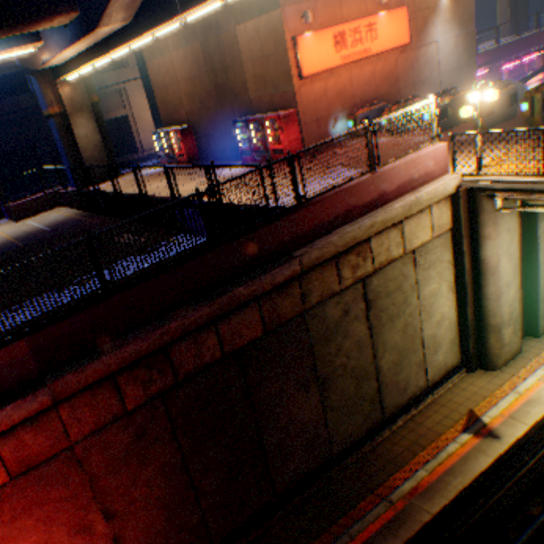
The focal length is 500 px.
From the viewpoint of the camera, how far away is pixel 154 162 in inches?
1303

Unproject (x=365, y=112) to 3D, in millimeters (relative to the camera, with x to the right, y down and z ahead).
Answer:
(3831, -6888, 23123)

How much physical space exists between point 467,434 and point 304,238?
23.8 feet

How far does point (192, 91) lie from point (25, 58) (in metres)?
9.08

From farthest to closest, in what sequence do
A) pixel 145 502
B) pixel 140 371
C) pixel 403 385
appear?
pixel 403 385
pixel 145 502
pixel 140 371

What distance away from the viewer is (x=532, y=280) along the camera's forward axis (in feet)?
57.1

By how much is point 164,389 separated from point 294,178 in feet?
18.1

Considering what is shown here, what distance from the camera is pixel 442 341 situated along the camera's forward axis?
16.2 m

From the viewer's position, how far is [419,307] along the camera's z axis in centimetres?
1517

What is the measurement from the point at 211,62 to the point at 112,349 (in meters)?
19.3

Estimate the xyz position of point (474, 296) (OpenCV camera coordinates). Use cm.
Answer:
(580, 76, 1613)

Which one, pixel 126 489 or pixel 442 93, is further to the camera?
pixel 442 93

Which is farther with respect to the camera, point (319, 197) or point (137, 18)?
point (137, 18)

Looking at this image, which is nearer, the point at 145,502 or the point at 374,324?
the point at 145,502

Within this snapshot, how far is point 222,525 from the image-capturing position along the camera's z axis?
11.8 metres

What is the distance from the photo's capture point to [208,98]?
2591cm

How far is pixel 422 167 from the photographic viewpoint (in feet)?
47.1

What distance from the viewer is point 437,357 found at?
53.2 feet

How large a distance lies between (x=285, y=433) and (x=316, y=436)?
3.79 feet

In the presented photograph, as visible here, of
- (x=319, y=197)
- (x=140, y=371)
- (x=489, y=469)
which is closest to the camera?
(x=140, y=371)

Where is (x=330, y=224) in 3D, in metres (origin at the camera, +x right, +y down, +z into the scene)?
(1.31, -1.13, 12.59)

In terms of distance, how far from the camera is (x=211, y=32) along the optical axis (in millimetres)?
23685

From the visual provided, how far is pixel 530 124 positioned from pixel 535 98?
87cm
